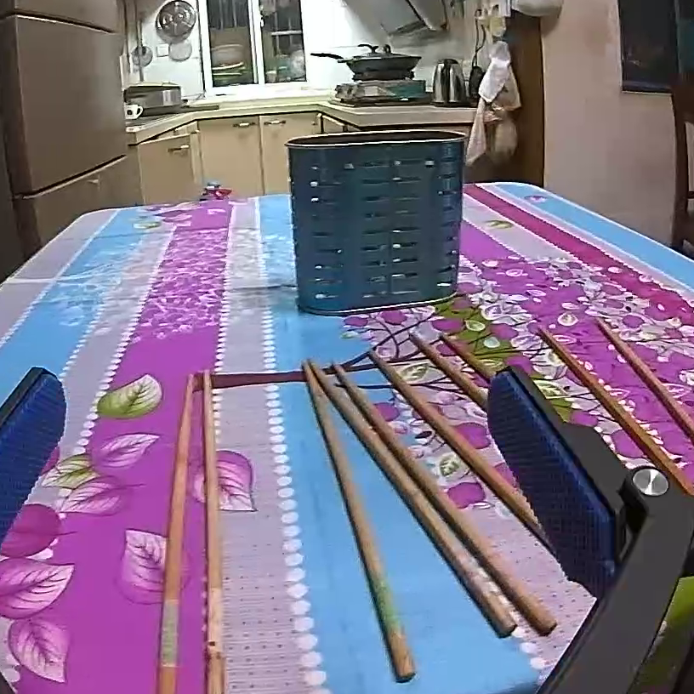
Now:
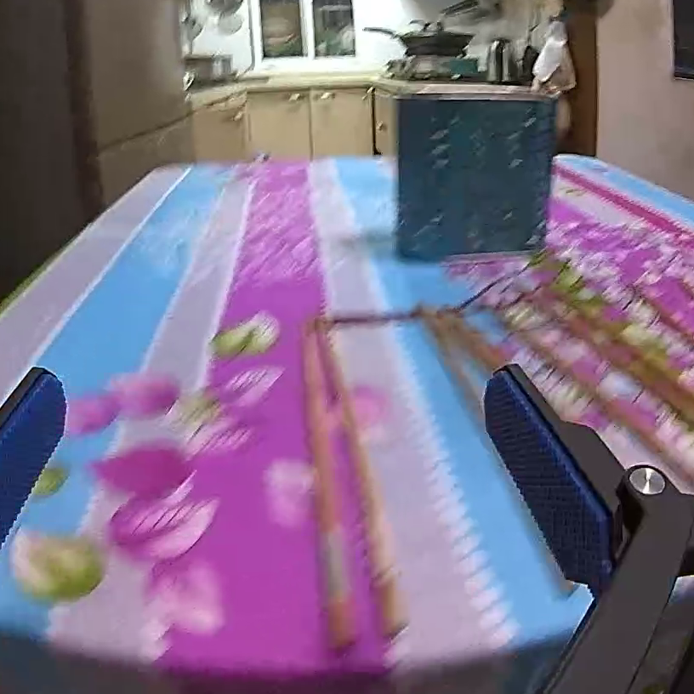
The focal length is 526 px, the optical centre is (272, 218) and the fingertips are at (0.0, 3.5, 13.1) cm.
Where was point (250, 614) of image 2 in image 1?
[92, 673]
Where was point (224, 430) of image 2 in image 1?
[92, 496]
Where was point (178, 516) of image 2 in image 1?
[37, 578]
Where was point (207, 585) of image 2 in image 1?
[55, 644]
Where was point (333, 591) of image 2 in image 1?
[165, 658]
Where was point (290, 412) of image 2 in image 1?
[160, 477]
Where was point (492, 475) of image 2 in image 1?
[351, 548]
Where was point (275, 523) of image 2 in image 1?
[125, 589]
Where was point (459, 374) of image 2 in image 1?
[333, 440]
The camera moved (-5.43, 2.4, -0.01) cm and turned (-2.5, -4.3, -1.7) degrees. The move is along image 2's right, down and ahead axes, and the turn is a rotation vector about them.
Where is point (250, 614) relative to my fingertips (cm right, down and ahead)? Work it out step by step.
In image 1: (92, 673)
Lens distortion: too large to triangulate
Estimated depth ≈ 14.3 cm
Right of the camera ≈ -0.7 cm
Down from the camera ≈ 13.7 cm
Offset = (right, down, depth) - fingertips = (-0.7, 13.7, 14.3) - (0.0, 3.5, 13.1) = (-0.7, 10.2, 1.2) cm
Would the fingertips close on that exact spot? no
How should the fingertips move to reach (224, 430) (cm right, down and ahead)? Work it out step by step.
In image 1: (92, 496)
Lens distortion: too large to triangulate
Estimated depth ≈ 24.5 cm
Right of the camera ≈ -2.4 cm
Down from the camera ≈ 10.5 cm
Offset = (right, down, depth) - fingertips = (-2.4, 10.5, 24.5) - (0.0, 3.5, 13.1) = (-2.4, 7.0, 11.4) cm
Would the fingertips close on that exact spot? no
